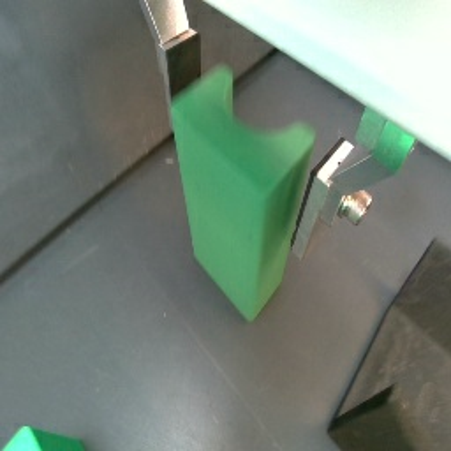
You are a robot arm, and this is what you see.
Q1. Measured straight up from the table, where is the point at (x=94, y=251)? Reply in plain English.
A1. Its height is 0.0 cm.

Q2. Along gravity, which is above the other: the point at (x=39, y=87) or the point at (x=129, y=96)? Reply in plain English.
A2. The point at (x=39, y=87) is higher.

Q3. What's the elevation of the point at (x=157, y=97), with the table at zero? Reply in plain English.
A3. Its height is 2.8 cm.

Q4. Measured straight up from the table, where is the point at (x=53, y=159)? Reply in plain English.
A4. It's 3.4 cm up.

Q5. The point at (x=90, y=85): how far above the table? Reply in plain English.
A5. Its height is 5.1 cm.

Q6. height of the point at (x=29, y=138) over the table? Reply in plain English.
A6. Its height is 4.7 cm.

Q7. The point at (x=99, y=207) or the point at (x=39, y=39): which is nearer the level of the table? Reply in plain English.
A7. The point at (x=99, y=207) is lower.

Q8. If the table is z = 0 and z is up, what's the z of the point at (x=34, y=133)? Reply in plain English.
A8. It's 4.8 cm up.

